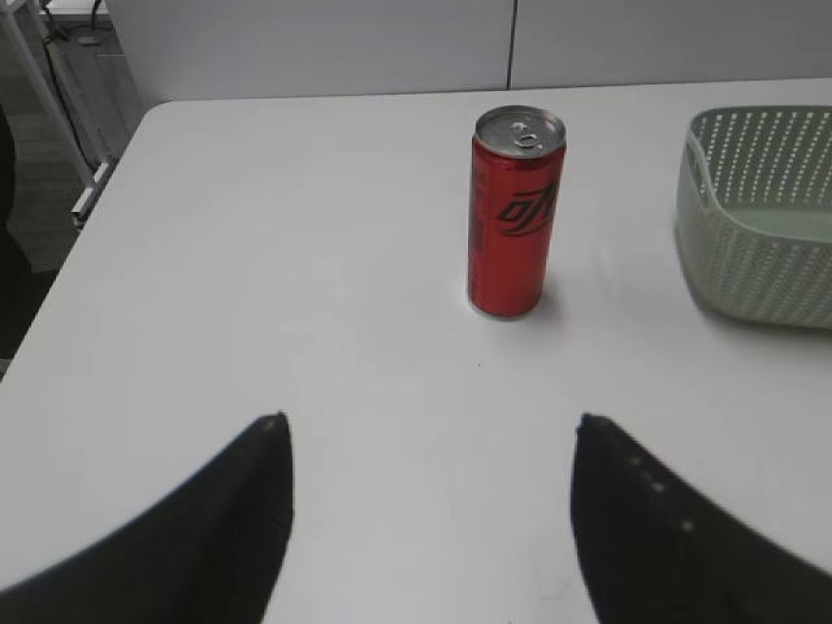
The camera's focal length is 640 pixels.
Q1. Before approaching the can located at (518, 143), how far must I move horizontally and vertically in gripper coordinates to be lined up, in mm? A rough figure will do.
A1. 53 mm right, 25 mm up.

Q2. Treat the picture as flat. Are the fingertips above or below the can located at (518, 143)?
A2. Below.

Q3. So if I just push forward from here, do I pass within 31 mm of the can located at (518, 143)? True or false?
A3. False.

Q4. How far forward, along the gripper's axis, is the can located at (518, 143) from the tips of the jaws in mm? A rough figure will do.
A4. 277 mm.

